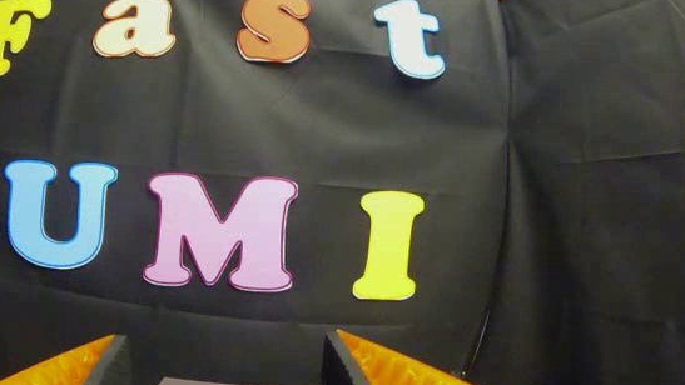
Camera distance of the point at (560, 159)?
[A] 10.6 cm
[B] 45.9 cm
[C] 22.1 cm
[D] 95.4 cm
[D] 95.4 cm
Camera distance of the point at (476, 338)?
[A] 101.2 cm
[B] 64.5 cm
[A] 101.2 cm
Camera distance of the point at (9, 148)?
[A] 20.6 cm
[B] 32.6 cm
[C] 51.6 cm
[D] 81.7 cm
[D] 81.7 cm
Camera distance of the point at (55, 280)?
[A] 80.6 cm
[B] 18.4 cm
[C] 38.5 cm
[A] 80.6 cm
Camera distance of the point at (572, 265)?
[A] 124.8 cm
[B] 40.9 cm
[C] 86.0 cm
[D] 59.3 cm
[C] 86.0 cm
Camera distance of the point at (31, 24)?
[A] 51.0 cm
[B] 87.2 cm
[B] 87.2 cm
